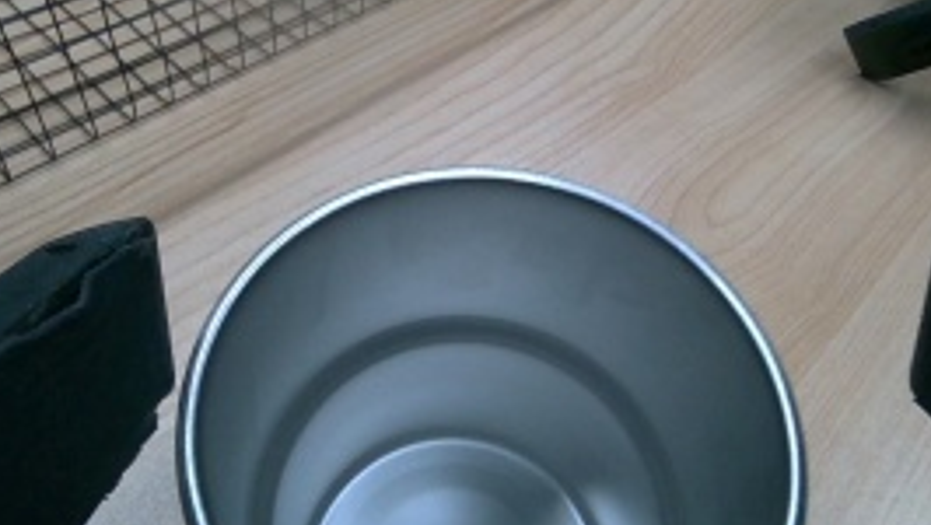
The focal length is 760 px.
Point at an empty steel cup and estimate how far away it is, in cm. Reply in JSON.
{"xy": [491, 393], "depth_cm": 16.4}
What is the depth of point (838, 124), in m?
0.27
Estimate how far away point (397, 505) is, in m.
0.17
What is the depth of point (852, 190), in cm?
25.1
